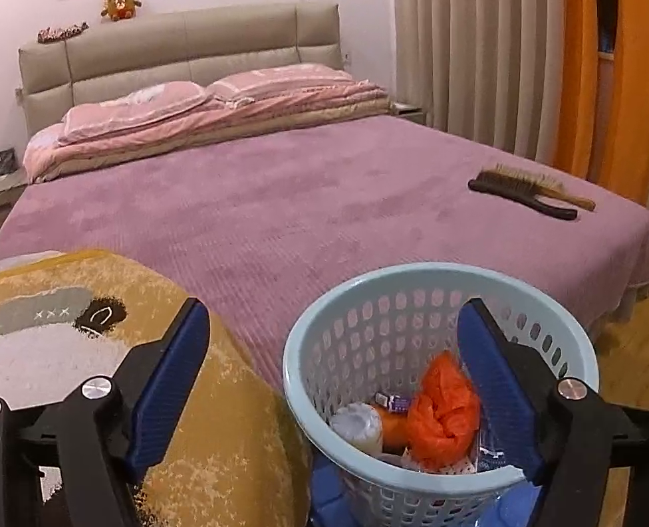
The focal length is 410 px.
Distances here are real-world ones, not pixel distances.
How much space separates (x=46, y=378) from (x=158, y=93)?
163.0cm

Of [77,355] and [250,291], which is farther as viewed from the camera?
[250,291]

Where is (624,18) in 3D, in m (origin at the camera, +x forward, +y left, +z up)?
(1.065, -1.191, 0.915)

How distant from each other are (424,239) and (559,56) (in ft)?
4.376

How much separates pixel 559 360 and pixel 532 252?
47.7 cm

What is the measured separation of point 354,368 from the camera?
445 millimetres

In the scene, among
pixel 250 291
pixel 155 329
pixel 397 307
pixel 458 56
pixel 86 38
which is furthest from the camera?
pixel 458 56

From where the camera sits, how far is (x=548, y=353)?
358mm

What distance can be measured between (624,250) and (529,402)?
3.329 feet

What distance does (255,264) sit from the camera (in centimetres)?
78.4

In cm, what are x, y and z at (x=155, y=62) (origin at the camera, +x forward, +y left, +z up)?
(184.2, 90.7, 103.1)

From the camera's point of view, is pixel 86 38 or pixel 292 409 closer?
pixel 292 409

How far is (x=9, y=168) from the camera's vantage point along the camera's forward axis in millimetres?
1818

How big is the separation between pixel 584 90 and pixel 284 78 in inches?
53.60

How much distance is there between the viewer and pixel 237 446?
0.240m

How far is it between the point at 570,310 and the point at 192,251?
801 millimetres

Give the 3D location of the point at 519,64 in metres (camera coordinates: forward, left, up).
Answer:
(1.675, -0.966, 0.954)

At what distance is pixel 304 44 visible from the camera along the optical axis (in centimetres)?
217.5

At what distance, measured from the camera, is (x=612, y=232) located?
81.7cm

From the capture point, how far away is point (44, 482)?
196 mm

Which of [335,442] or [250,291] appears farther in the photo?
[250,291]

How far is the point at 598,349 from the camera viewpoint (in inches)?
44.95

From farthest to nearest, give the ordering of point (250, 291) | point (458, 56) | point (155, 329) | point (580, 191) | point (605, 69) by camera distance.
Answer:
point (458, 56) → point (605, 69) → point (580, 191) → point (250, 291) → point (155, 329)
